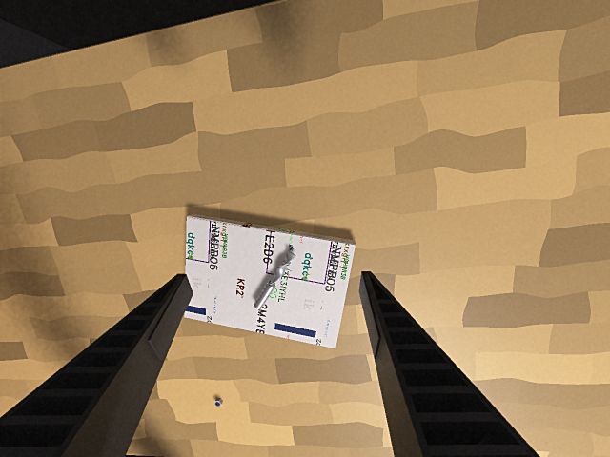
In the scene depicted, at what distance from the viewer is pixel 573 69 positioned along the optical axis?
0.215 m

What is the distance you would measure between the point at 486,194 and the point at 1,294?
611 millimetres

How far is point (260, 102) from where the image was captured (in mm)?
254

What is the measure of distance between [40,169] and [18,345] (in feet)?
0.878

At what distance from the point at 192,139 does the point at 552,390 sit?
47.0 cm

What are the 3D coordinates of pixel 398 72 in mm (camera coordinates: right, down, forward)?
(84, -139, 233)

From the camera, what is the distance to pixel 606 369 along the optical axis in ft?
0.881

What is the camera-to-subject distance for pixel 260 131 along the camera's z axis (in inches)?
10.26

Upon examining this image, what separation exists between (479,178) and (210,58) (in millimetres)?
281

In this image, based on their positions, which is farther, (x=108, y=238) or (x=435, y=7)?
(x=108, y=238)

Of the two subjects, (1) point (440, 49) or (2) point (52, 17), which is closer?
(1) point (440, 49)

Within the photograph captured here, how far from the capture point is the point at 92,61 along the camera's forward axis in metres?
0.267

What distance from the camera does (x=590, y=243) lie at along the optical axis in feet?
0.799

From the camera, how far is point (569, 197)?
23.7 cm

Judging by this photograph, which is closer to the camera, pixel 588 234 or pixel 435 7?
pixel 435 7

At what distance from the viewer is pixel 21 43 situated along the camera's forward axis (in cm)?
117.2

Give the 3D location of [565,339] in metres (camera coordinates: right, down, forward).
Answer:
(0.267, 0.114, 0.267)
